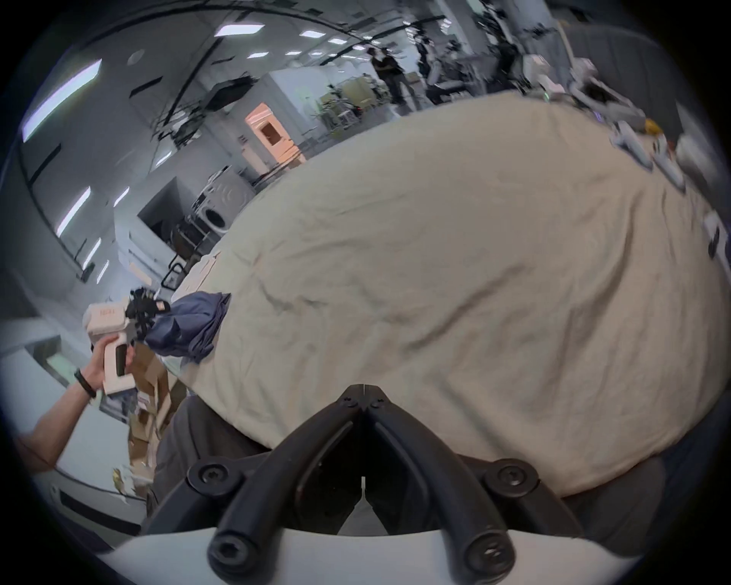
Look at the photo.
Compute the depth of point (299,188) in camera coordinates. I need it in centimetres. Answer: 64.8 centimetres
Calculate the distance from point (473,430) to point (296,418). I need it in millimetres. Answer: 158 millimetres
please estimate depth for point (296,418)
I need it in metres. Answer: 0.182 metres
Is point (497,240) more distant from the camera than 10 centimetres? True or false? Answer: true
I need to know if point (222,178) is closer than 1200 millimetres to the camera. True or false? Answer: false
